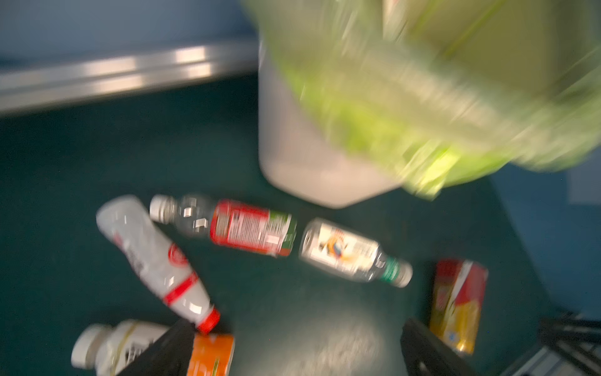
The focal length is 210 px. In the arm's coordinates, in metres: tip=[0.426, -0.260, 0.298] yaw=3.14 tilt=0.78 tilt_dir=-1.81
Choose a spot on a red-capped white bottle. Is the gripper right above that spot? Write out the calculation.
Red-capped white bottle: at (157, 260)
Spot straight below the gripper: (257, 282)
Offset right in the image ≈ -0.137 m
Offset up in the image ≈ 0.033 m
Image right, in the arm's axes = (cos(yaw), sin(yaw)) = (cos(3.14), sin(3.14)) = (-1.000, 0.002)
Image up, in the arm's axes = (-sin(yaw), cos(yaw)) = (-0.002, -1.000)
Move = offset right × image right + offset up × image up = -0.137 × (-1.000, 0.002) + 0.033 × (-0.002, -1.000) = (0.137, -0.033) m
New position = tip + move = (0.426, -0.260) + (0.137, -0.033) = (0.563, -0.293) m
Distance to move = √(0.137² + (-0.033)²) = 0.141 m
Lined up (within 0.02 m)? 0.141 ≥ 0.02, so no
